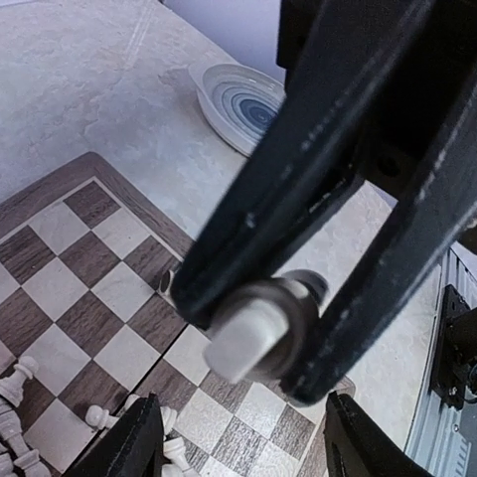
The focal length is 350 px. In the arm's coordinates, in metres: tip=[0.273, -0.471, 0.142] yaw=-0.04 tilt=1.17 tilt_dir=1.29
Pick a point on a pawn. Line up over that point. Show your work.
Pawn: pixel (9, 388)
Where the gripper would land: (138, 437)
Error right in the image ≈ -0.076 m
Error up in the image ≈ 0.009 m
Image right, in the arm's axes = (cos(yaw), sin(yaw)) = (cos(-0.04), sin(-0.04)) = (0.999, -0.040)
Image up, in the arm's axes = (-sin(yaw), cos(yaw)) = (0.040, 0.999)
Move = error right × image right + error up × image up = -0.076 × (0.999, -0.040) + 0.009 × (0.040, 0.999) = (-0.076, 0.012) m
Goal = tip + move = (0.273, -0.471) + (-0.076, 0.012) = (0.197, -0.459) m
Length of the move = √((-0.076)² + 0.012²) = 0.077 m
Lined up to begin with (within 0.02 m)? 0.077 ≥ 0.02, so no
